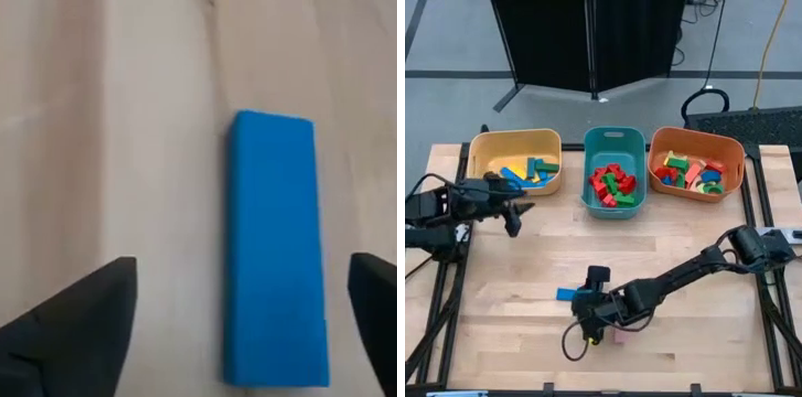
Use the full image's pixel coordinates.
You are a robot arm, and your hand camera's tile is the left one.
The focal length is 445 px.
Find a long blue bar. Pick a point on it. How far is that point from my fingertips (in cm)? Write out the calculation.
Where the fingertips would meet: at (249, 272), depth ≈ 10.9 cm
Long blue bar: at (277, 250), depth ≈ 14.5 cm
Ahead = object depth - fingertip depth = 14.5 - 10.9 = 3.6 cm
Right of the fingertips ≈ 1.2 cm
Down from the fingertips ≈ -0.1 cm
Distance = √(ahead² + right² + down²) = √(3.6² + 1.2² + (-0.1)²) = 3.8 cm
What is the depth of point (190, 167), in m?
0.16
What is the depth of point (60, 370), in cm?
6.4
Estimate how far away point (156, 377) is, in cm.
13.3
